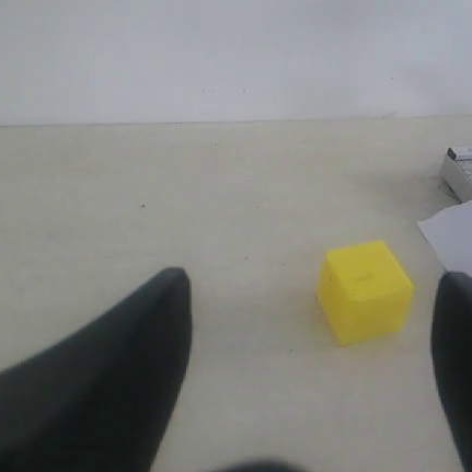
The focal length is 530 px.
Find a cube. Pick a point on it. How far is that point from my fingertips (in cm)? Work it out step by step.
Where the fingertips would meet: pixel (314, 308), depth: about 12.1 cm
Cube: pixel (365, 288), depth: about 44.6 cm
Forward = object depth - fingertip depth = 44.6 - 12.1 = 32.5 cm
Right of the fingertips: about 4.2 cm
Down from the fingertips: about 5.9 cm
Total distance = sqrt(forward^2 + right^2 + down^2) = sqrt(32.5^2 + 4.2^2 + 5.9^2) = 33.3 cm
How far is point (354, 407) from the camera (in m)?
0.431
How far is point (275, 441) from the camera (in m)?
0.402
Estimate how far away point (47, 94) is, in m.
0.644
